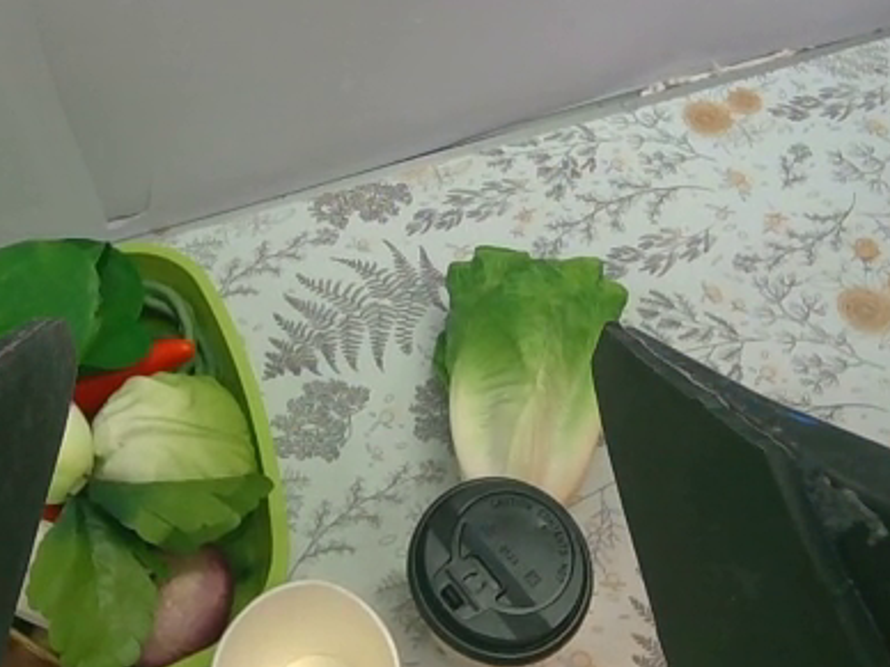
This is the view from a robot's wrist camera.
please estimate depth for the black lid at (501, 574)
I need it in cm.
43.0

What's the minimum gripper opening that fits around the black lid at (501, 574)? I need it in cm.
8.7

